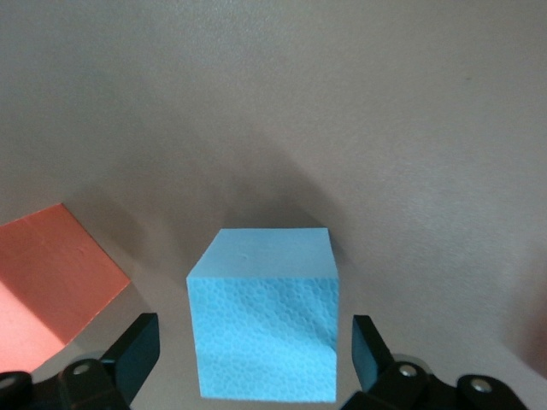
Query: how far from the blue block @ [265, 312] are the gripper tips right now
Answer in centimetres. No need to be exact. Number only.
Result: 4
